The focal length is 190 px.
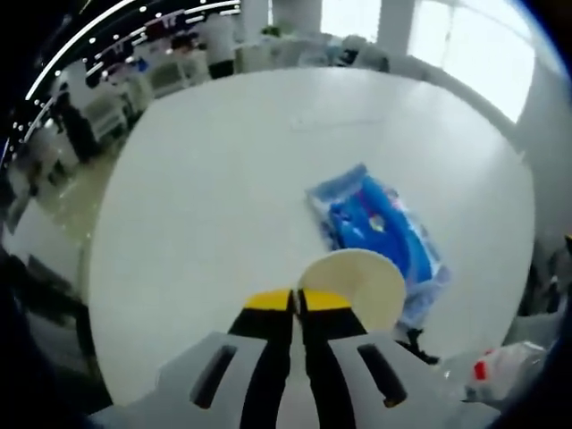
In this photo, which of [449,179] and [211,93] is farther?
[211,93]

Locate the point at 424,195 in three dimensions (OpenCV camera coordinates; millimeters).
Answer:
(227, -26, 272)

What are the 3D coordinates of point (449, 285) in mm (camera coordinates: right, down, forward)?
(213, 103, 180)

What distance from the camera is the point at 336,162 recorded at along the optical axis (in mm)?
306

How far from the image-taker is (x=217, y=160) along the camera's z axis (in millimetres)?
305

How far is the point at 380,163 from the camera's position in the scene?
0.312m

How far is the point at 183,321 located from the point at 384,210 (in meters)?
0.251

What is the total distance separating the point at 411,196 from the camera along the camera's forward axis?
0.884 ft

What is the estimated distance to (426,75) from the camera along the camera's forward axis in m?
1.541

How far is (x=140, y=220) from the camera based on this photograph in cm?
22.9

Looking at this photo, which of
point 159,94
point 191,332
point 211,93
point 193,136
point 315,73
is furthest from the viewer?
point 159,94

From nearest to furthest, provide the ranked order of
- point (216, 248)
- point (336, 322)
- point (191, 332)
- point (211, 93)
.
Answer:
point (336, 322)
point (191, 332)
point (216, 248)
point (211, 93)

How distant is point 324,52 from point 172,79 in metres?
1.841

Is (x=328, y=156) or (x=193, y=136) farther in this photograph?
(x=193, y=136)

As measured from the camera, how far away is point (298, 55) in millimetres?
1184

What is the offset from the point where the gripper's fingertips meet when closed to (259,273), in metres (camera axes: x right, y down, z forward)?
(-0.035, 0.019, 0.073)

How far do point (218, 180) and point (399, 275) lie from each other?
26.7 centimetres

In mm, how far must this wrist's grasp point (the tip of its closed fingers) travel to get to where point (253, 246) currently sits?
103

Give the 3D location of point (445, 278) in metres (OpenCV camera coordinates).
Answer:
(0.190, 0.085, 0.170)

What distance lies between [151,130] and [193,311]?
0.503m

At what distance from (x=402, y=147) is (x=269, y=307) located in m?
0.409

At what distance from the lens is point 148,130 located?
0.396 metres

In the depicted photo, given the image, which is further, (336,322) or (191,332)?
(191,332)

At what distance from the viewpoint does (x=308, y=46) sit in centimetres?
161.7

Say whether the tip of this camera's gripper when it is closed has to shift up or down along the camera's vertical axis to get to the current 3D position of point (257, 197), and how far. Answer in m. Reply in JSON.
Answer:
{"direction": "up", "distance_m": 0.068}

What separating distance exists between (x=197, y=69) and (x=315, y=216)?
98.53 inches

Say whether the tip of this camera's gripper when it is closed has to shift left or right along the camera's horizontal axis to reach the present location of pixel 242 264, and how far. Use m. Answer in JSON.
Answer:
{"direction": "left", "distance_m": 0.055}
